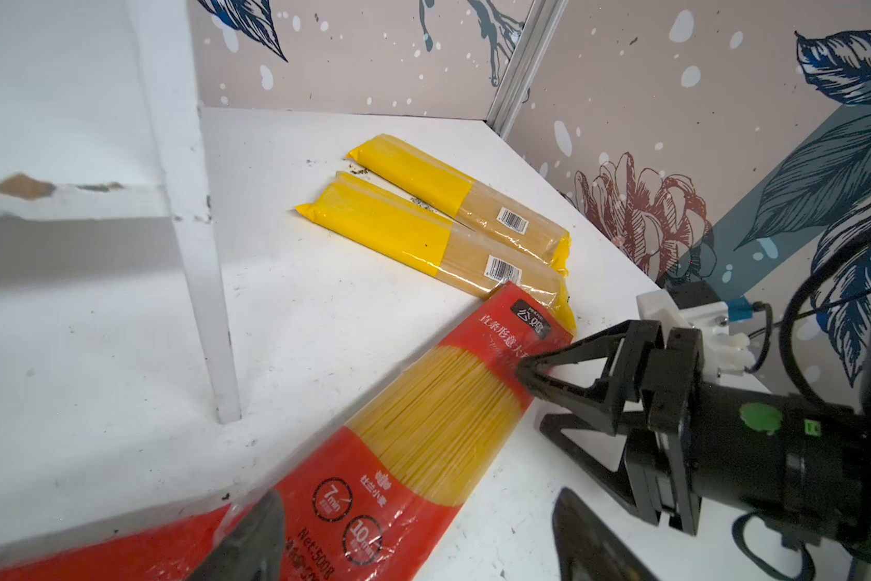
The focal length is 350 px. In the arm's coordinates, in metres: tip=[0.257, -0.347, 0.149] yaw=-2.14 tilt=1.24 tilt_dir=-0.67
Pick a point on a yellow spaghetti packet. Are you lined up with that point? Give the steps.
Yellow spaghetti packet: at (454, 193)
Going straight down, the gripper lands at: (344, 577)
Offset right in the picture ≈ 0.088 m
Offset up in the picture ≈ 0.366 m
Picture right, in the arm's axes = (cos(yaw), sin(yaw)) = (cos(-2.14), sin(-2.14)) = (-0.539, -0.842)
Picture up, in the arm's axes = (-sin(yaw), cos(yaw)) = (0.842, -0.539)
Move = offset right × picture right + offset up × picture up = 0.088 × (-0.539, -0.842) + 0.366 × (0.842, -0.539) = (0.261, -0.271) m
New position = tip + move = (0.257, -0.347) + (0.261, -0.271) = (0.518, -0.618) m
Length of the move = √(0.261² + (-0.271)²) = 0.376 m
Lined up (within 0.02 m)? 0.376 ≥ 0.02, so no
